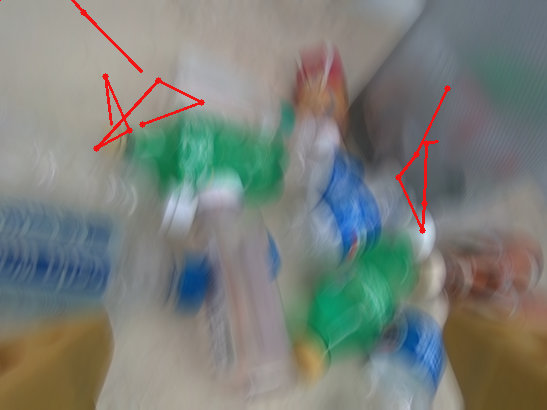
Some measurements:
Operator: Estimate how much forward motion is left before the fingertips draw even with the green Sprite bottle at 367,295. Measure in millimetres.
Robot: 138
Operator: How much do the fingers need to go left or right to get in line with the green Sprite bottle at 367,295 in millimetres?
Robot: right 77
